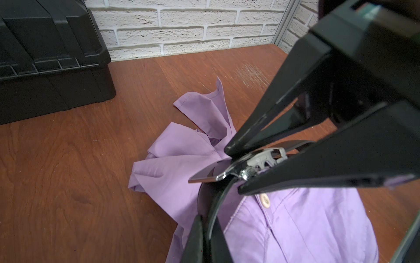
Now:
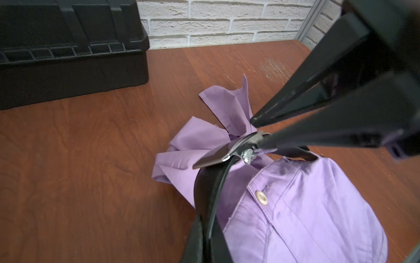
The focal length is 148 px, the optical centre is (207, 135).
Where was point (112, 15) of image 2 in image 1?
[57, 28]
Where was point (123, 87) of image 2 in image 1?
[86, 104]
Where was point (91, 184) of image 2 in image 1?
[41, 223]
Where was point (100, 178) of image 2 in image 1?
[53, 214]
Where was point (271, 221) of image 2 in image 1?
moved
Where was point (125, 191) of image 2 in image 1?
[82, 226]
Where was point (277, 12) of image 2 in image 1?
[251, 18]
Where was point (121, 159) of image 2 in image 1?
[80, 188]
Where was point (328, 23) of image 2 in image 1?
[301, 27]
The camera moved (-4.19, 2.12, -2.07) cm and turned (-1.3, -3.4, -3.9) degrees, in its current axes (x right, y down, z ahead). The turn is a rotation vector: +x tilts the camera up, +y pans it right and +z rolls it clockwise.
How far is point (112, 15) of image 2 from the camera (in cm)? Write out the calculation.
Match in image 1: (57, 28)
Lens distortion: small, but non-square pixels can throw off triangulation
Depth ≈ 26.3 cm
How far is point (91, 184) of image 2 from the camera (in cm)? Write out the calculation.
Match in image 1: (41, 223)
Lens distortion: small, but non-square pixels can throw off triangulation
Depth ≈ 26.1 cm
